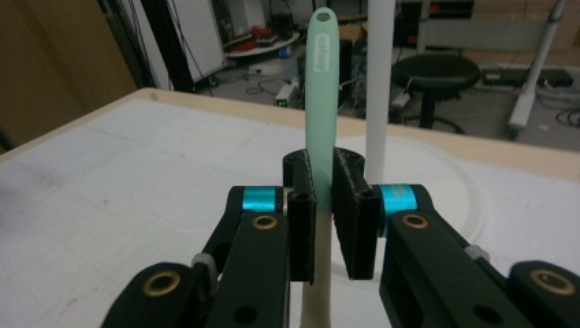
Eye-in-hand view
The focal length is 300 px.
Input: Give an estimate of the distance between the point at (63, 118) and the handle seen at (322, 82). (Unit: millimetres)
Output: About 1922mm.
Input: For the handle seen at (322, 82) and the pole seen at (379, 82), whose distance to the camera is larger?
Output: The pole.
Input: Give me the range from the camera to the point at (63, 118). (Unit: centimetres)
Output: About 157.9cm.
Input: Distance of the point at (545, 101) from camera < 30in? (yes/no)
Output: No.
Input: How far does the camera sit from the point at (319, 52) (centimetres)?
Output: About 11.3cm.
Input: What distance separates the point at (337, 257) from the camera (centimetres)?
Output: About 26.0cm.
